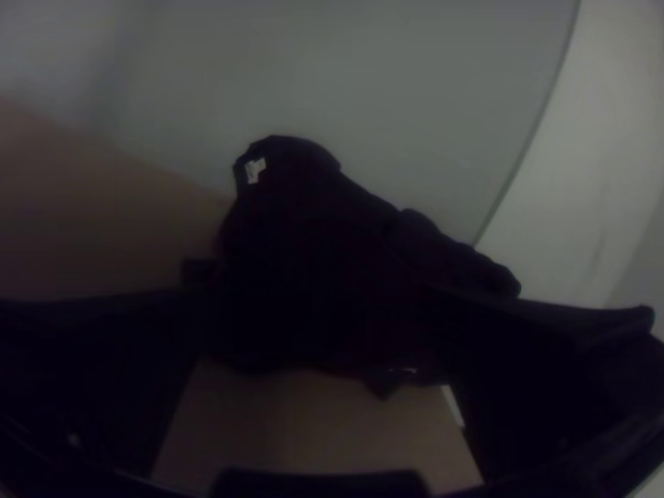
Operator: What is the depth value of the spot at pixel (x=586, y=294) in mm? Roughly is fine. Just the number.
Robot: 980
Operator: What is the depth value of the spot at pixel (x=547, y=136) in mm? Roughly is fine. Just the number.
Robot: 669
Operator: What is the depth value of the spot at pixel (x=271, y=412) in mm? Roughly is fine. Just the number.
Robot: 223
Operator: What is the depth value of the spot at pixel (x=540, y=266) in mm? Roughly is fine. Just the number.
Robot: 864
